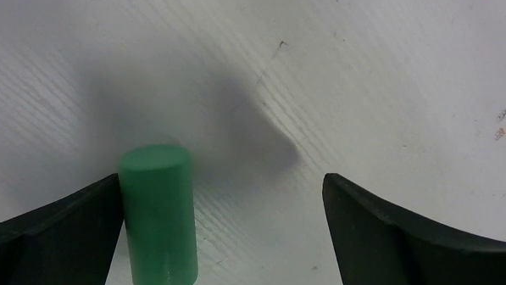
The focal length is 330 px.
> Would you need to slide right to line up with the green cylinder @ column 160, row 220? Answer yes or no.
no
